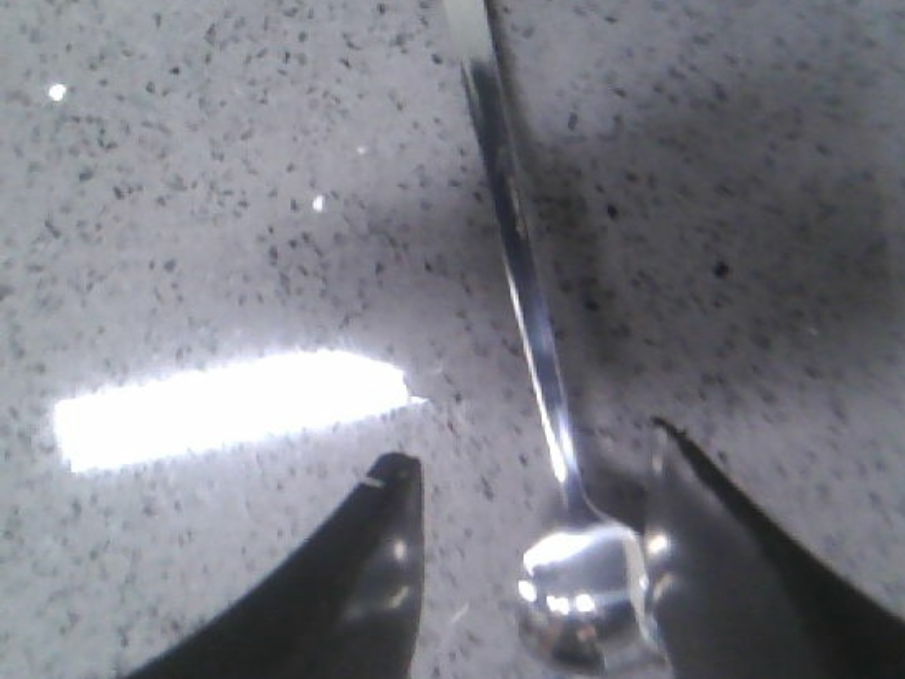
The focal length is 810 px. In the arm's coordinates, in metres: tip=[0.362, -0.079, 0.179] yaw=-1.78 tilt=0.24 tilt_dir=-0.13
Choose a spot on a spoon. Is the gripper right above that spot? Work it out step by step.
Spoon: pixel (585, 620)
Going straight down, the gripper lands at: (546, 395)
Error right in the image ≈ 0.008 m
Error up in the image ≈ -0.055 m
Image right, in the arm's axes = (cos(yaw), sin(yaw)) = (cos(-1.78), sin(-1.78)) = (-0.208, -0.978)
Image up, in the arm's axes = (-sin(yaw), cos(yaw)) = (0.978, -0.208)
Move = error right * image right + error up * image up = 0.008 * (-0.208, -0.978) + (-0.055) * (0.978, -0.208) = (-0.055, 0.004) m
Target = tip + move = (0.362, -0.079) + (-0.055, 0.004) = (0.307, -0.075) m
Distance to move = sqrt((-0.055)^2 + 0.004^2) = 0.055 m
Lined up (within 0.02 m)? 0.055 >= 0.02, so no
